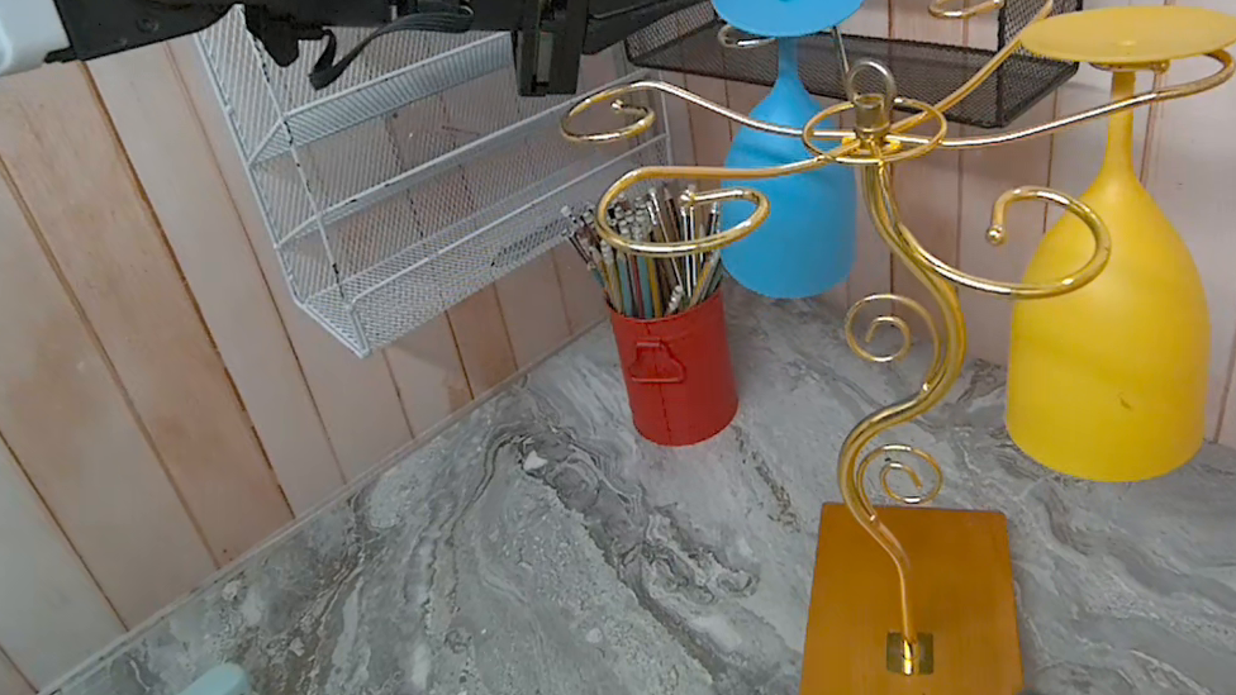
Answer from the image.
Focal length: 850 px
1. What does the red pencil cup measure across?
[1] 1.2 inches [2] 2.0 inches [3] 3.3 inches
[3] 3.3 inches
2. From where this photo was taken, how far away is the red pencil cup?
[1] 46.6 inches [2] 7.5 inches [3] 25.4 inches [4] 13.9 inches
[3] 25.4 inches
